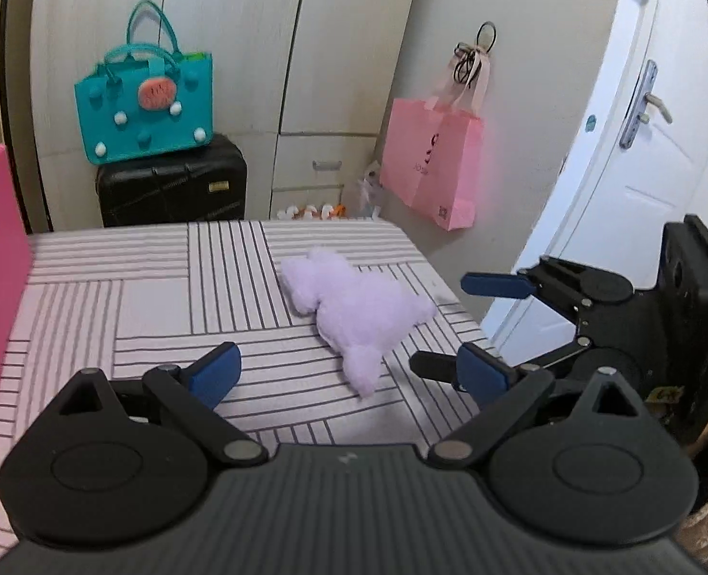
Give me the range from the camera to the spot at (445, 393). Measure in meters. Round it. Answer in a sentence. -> Seen from the camera, the spot at (445, 393) lies at a depth of 0.24 m.
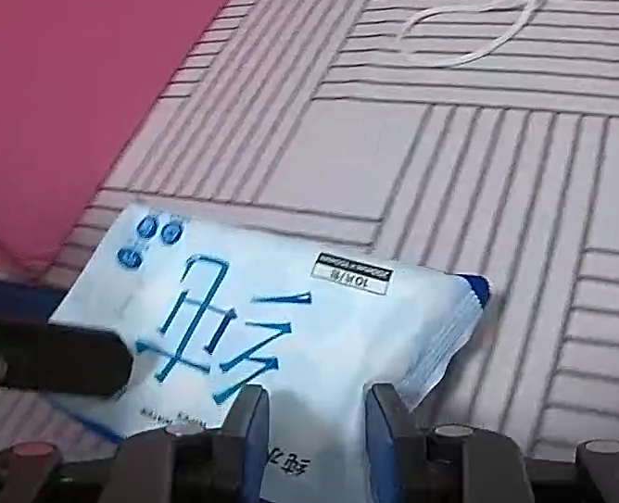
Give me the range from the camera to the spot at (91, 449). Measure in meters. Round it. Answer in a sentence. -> Seen from the camera, the spot at (91, 449) lies at a depth of 0.22 m.
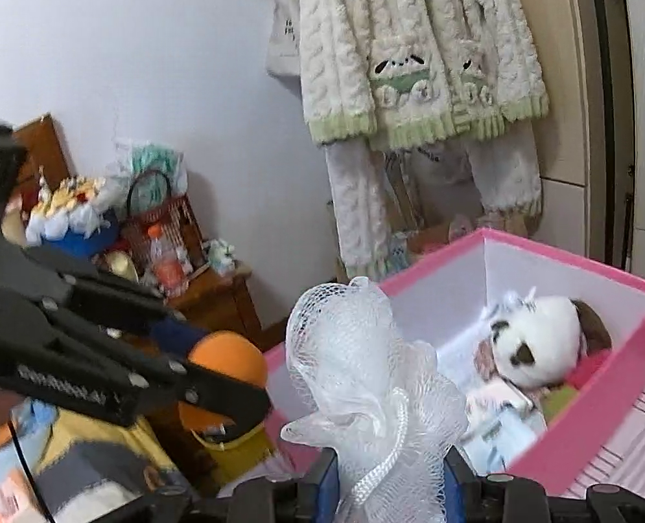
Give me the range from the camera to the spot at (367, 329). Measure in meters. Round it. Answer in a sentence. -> Seen from the camera, the spot at (367, 329) lies at a depth of 0.15 m.
